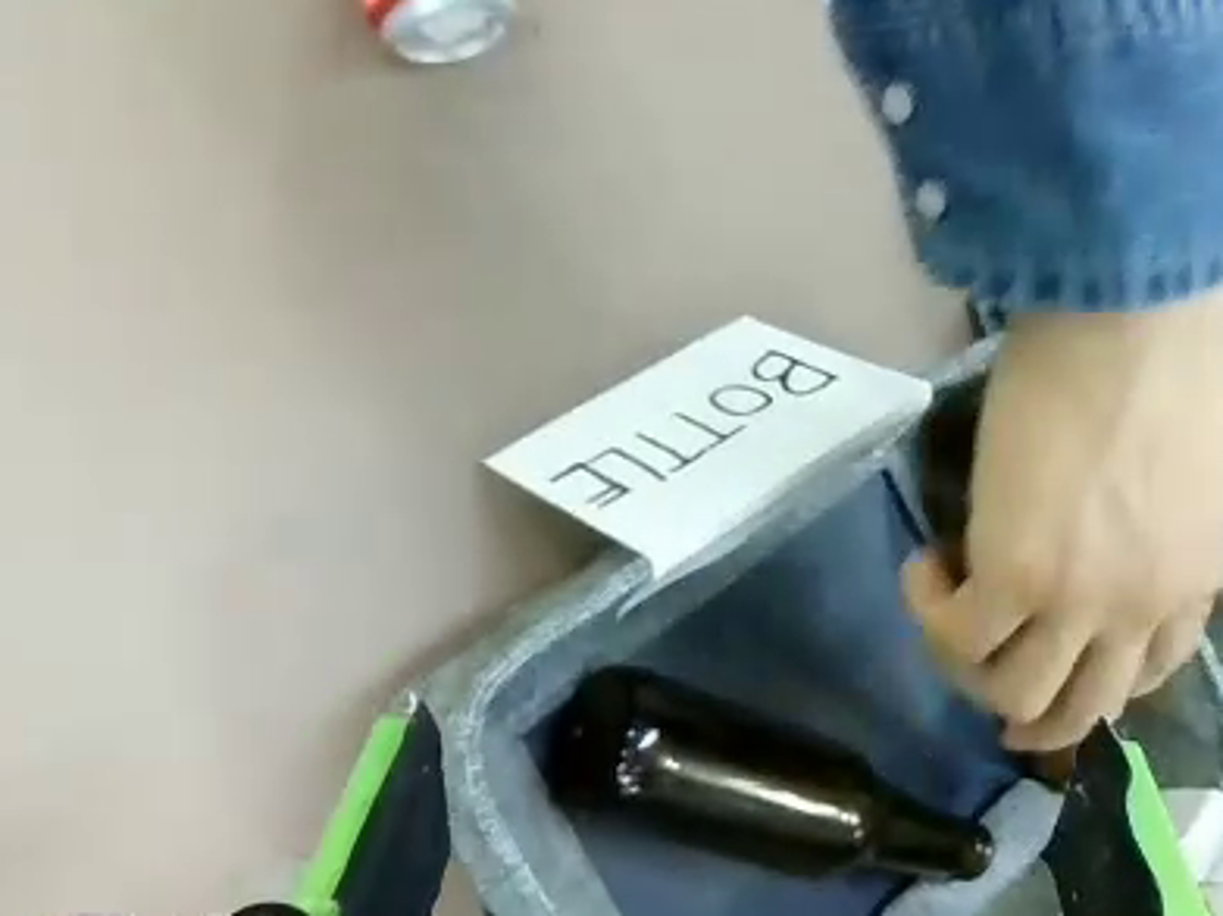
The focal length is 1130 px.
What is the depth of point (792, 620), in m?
0.41
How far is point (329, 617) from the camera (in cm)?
32.1
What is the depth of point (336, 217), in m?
0.33
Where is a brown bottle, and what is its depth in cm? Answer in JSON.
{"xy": [655, 751], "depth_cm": 33.6}
